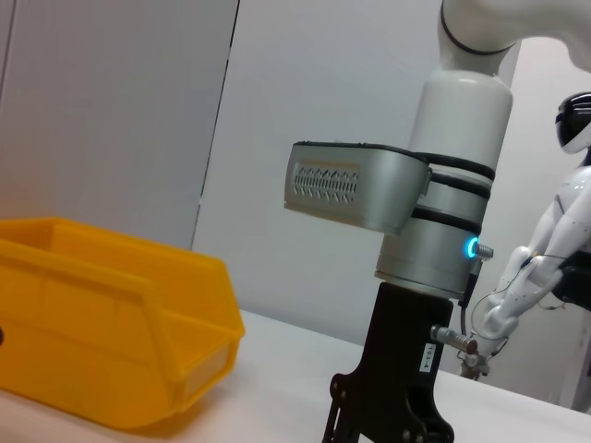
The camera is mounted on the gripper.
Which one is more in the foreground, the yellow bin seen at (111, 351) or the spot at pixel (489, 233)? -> the yellow bin seen at (111, 351)
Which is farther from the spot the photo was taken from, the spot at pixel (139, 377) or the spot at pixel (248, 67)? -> the spot at pixel (248, 67)
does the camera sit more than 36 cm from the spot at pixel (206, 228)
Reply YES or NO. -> YES
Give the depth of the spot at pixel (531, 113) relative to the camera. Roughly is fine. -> around 230 cm
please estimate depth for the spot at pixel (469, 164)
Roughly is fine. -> around 33 cm
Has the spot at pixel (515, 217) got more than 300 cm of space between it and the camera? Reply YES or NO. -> NO
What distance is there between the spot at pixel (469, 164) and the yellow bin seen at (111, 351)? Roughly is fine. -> around 28 cm
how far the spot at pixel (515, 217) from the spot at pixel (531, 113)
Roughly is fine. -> around 43 cm
